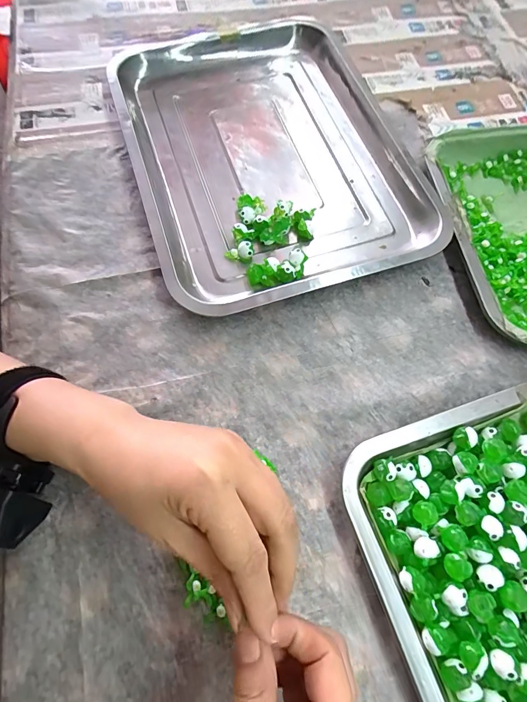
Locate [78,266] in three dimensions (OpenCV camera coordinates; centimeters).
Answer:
(-16.6, -7.6, 33.8)

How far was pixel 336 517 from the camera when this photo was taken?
267mm

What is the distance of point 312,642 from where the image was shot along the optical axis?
0.175 meters

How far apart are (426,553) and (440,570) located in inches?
0.85

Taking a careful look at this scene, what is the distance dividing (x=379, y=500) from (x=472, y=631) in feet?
0.291

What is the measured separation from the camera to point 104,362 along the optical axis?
0.305 meters

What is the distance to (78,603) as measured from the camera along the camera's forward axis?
9.52 inches

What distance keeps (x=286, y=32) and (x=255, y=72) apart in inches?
2.52

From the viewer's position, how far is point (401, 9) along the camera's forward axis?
1.656 ft

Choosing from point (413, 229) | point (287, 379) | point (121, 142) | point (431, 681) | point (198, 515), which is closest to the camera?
point (198, 515)

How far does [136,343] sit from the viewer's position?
1.029ft

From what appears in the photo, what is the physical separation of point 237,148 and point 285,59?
5.84 inches

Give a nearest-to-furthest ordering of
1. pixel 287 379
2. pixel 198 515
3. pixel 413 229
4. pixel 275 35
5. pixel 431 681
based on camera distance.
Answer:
pixel 198 515 → pixel 431 681 → pixel 287 379 → pixel 413 229 → pixel 275 35

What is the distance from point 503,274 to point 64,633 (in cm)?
43.0

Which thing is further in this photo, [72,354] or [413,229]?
[413,229]

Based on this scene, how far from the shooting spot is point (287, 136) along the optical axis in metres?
0.406

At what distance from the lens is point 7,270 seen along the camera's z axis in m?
0.333

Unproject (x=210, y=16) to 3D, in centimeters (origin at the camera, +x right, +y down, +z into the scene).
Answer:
(-6.7, -42.2, 47.6)

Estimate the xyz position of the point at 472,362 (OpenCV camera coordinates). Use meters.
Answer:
(0.174, 0.010, 0.314)

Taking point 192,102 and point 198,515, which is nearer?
point 198,515

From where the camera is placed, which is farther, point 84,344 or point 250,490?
point 84,344

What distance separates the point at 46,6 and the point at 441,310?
0.599 meters

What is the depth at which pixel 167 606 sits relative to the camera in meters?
0.244
